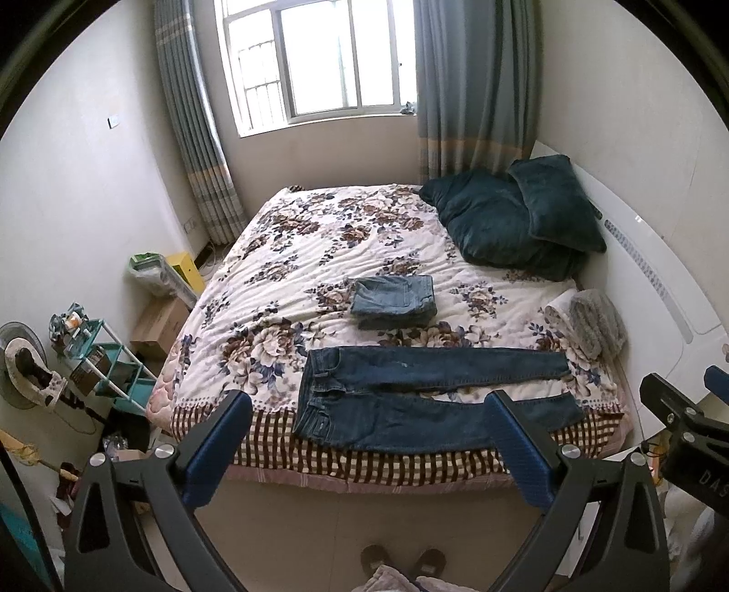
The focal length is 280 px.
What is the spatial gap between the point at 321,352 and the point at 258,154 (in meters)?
1.875

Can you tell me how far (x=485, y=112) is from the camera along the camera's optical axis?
4.655 feet

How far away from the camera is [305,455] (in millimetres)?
664

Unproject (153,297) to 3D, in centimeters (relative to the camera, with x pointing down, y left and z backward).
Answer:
(-6.7, 154.1, -158.3)

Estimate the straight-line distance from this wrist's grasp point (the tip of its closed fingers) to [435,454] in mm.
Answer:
644

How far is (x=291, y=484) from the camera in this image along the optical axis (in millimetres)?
661

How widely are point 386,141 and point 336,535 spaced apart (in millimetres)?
2356

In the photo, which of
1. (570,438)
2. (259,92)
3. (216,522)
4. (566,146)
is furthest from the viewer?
(259,92)

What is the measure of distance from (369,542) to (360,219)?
1.571m

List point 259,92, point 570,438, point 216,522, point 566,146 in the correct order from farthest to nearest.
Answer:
point 259,92 > point 566,146 > point 216,522 > point 570,438

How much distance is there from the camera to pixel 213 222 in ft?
7.098

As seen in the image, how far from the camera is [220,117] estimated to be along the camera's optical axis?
162.4 centimetres

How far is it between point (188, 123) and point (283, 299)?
1.787 metres

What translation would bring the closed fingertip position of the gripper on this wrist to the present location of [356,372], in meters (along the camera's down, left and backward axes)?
(0.166, 0.033, -0.708)

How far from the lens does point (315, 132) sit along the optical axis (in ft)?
5.833

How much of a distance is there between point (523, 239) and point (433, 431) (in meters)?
0.865

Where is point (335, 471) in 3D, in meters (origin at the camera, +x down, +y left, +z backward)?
(0.435, 0.084, -0.643)

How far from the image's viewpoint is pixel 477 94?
4.437ft

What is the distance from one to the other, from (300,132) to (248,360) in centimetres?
176.0

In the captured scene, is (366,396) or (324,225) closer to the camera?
(366,396)

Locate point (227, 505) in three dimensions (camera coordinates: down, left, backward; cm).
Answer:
(88.9, 62.5, -89.6)

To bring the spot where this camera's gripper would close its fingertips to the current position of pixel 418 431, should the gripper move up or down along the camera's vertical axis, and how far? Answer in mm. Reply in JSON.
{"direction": "down", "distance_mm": 304}

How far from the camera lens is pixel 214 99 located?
149.7 cm

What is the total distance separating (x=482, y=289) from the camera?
1.068m

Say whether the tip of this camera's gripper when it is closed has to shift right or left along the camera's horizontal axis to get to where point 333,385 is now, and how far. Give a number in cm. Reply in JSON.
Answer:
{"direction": "left", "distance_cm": 9.9}

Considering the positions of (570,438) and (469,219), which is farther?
(469,219)
